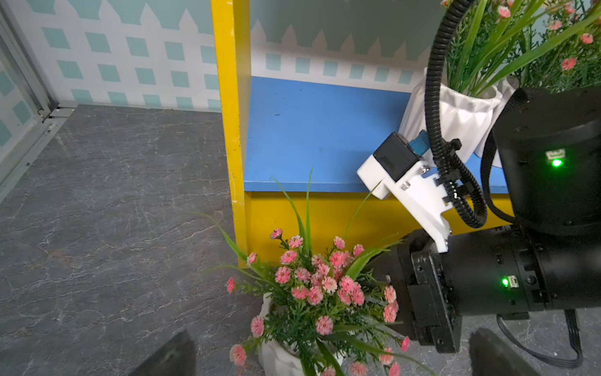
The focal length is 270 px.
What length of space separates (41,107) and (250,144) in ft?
1.653

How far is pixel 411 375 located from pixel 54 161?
0.552 meters

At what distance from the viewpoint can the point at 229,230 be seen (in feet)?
1.271

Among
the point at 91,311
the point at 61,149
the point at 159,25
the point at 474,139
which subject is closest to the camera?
the point at 474,139

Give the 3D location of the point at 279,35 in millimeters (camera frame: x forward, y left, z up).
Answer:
(534, 36, 272)

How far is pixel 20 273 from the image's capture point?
33.0cm

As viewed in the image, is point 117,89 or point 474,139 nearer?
point 474,139

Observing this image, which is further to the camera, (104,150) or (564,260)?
(104,150)

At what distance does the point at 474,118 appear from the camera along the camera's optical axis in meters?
0.256

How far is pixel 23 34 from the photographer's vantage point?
509 mm

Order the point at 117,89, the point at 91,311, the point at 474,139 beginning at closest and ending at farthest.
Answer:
the point at 474,139, the point at 91,311, the point at 117,89

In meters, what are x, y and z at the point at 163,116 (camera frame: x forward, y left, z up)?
(0.548, 0.252, 0.125)

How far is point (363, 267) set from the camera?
0.623ft

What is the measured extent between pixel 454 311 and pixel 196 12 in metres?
0.565

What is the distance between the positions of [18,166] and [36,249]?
0.532 feet

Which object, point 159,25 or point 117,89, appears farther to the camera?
point 117,89

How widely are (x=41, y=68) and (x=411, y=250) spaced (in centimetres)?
68.4

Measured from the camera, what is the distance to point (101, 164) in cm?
44.9

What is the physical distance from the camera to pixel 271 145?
0.293 metres

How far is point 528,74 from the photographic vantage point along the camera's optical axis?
0.270 m

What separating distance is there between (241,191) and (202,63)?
0.398m

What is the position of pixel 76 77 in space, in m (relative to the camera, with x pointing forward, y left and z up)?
(0.557, 0.406, 0.190)

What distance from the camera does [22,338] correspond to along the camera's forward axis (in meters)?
0.288
